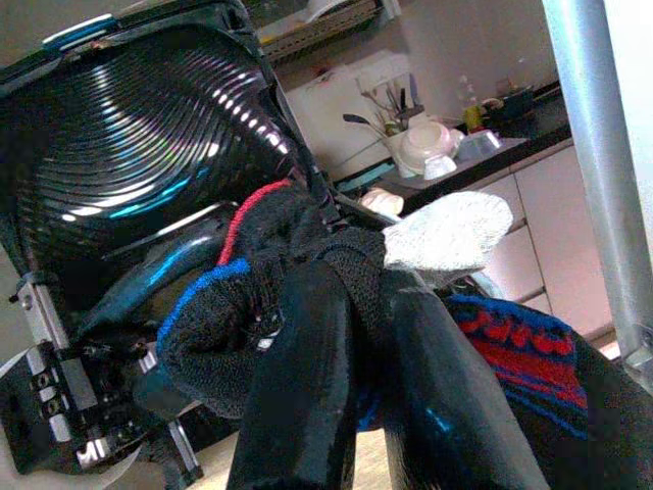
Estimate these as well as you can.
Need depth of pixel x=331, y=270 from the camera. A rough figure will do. roughly 8 centimetres
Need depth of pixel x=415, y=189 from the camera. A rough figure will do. roughly 104 centimetres
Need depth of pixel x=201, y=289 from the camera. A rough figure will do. roughly 10 centimetres
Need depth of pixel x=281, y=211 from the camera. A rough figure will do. roughly 13 centimetres
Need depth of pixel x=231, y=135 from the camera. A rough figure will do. roughly 59 centimetres
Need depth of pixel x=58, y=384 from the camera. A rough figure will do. roughly 14 centimetres
